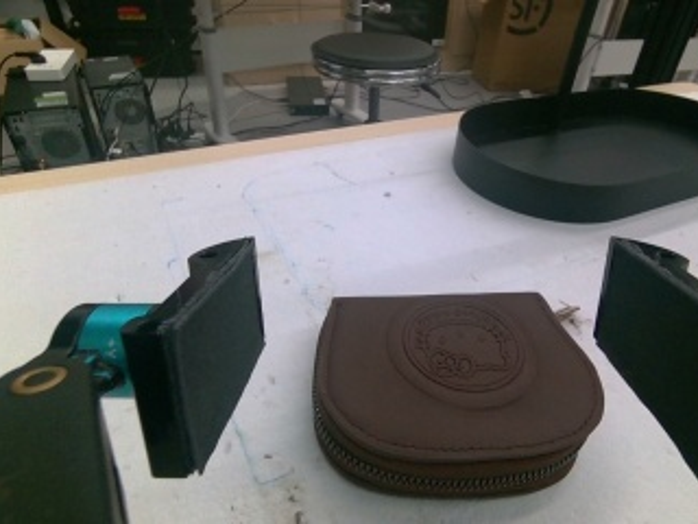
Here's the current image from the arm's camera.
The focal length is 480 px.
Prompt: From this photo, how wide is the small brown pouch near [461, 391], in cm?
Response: Approximately 10.7 centimetres

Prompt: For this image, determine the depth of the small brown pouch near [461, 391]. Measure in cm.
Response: Approximately 17.2 centimetres

